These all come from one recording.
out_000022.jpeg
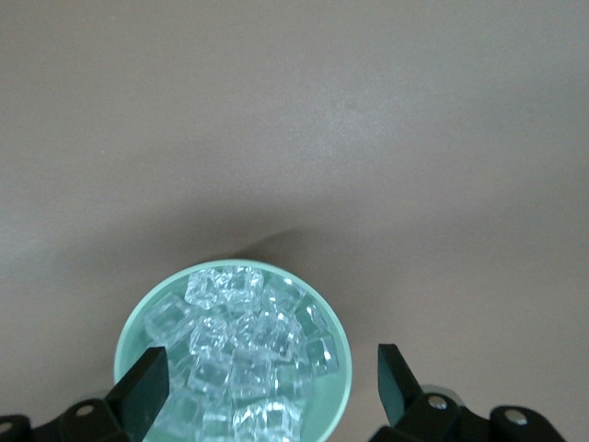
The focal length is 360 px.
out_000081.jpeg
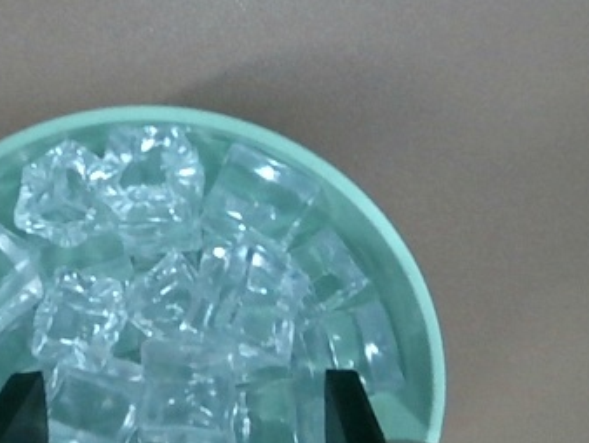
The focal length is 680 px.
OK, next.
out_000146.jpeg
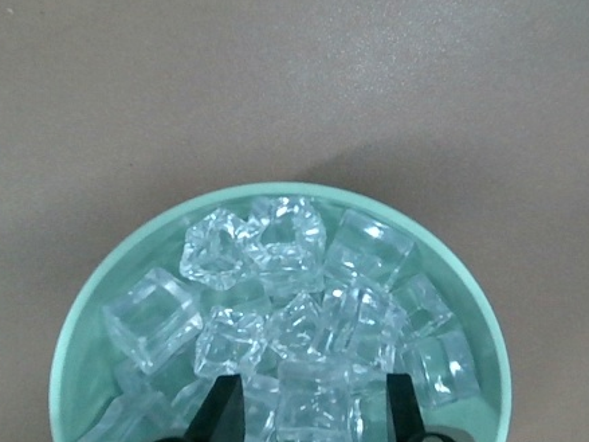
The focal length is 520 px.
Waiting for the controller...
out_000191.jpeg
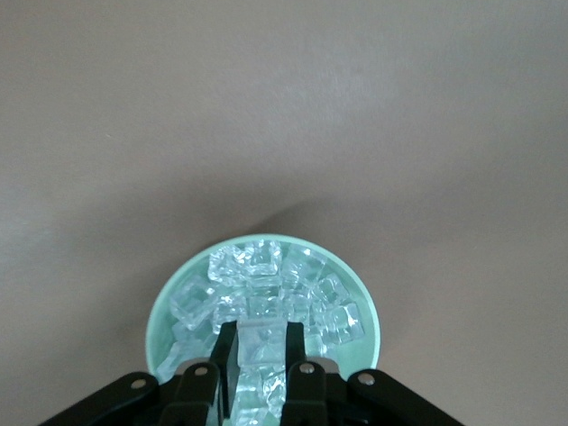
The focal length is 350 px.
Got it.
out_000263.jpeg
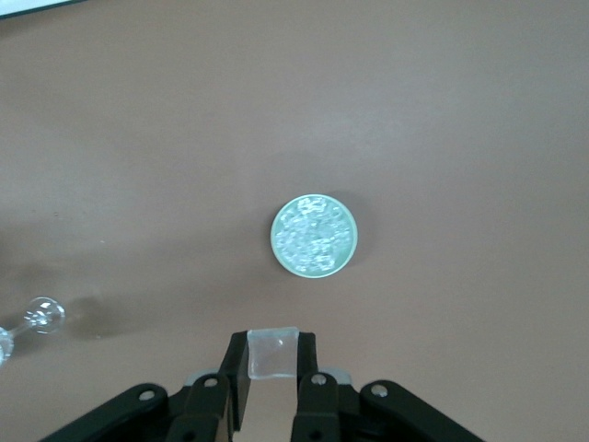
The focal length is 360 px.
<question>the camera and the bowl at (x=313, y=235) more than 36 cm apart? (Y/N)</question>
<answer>Y</answer>
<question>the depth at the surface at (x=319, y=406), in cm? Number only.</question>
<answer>10.2</answer>
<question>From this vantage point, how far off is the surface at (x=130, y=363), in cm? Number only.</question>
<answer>65.6</answer>
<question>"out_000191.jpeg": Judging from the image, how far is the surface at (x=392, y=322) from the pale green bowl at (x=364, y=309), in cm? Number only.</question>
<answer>7.1</answer>
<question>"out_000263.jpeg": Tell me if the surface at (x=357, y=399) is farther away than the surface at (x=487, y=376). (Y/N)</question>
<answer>N</answer>
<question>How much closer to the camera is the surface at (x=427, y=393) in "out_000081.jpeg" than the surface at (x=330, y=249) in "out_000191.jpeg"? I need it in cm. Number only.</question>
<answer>8.7</answer>
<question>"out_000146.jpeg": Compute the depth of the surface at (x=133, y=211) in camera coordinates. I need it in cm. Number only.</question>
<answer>20.0</answer>
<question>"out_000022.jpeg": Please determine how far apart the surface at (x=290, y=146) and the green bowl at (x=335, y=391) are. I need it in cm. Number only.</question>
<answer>15.6</answer>
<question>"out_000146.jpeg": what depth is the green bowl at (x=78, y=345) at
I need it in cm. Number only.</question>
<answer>15.9</answer>
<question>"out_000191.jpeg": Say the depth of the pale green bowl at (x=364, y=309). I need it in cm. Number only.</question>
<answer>20.4</answer>
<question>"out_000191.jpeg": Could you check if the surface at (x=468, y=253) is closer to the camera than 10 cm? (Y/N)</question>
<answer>N</answer>
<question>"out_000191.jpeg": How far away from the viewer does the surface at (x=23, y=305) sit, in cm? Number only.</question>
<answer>24.0</answer>
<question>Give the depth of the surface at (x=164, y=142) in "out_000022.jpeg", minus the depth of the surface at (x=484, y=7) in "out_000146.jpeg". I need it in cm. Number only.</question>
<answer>5.4</answer>
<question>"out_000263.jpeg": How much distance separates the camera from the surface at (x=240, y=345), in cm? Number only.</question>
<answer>14.6</answer>
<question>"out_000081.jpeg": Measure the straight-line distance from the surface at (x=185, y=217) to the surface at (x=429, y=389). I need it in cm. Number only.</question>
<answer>6.8</answer>
